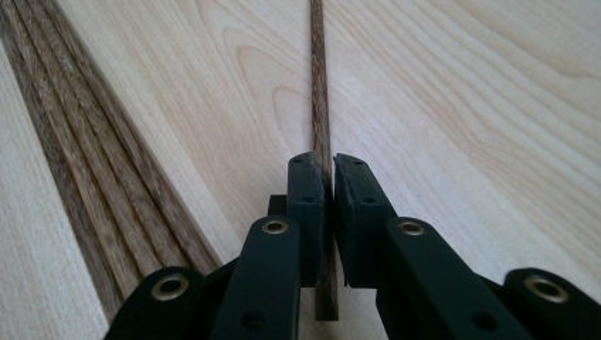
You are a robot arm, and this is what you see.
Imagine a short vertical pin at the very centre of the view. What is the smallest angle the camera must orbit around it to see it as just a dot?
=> 25 deg
